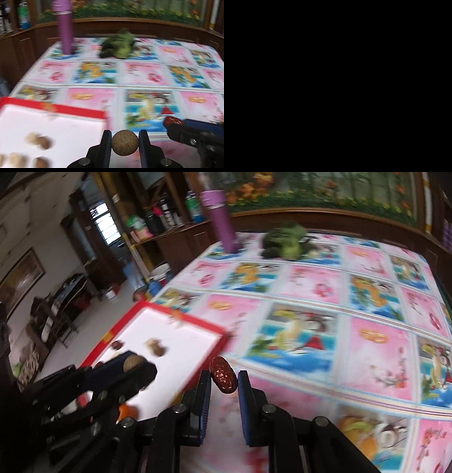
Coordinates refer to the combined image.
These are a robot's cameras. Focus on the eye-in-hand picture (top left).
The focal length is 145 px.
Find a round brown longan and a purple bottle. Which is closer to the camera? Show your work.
Round brown longan: pixel (125, 142), depth: about 10.2 cm
Purple bottle: pixel (64, 25), depth: about 43.5 cm
Depths: 10.2 < 43.5
Closer to the camera: round brown longan
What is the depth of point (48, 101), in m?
0.310
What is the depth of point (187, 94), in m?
0.353
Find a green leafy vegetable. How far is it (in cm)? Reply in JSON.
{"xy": [121, 46], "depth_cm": 44.7}
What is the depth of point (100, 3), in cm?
111.8
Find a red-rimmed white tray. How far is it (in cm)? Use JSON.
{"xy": [49, 109], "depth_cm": 25.9}
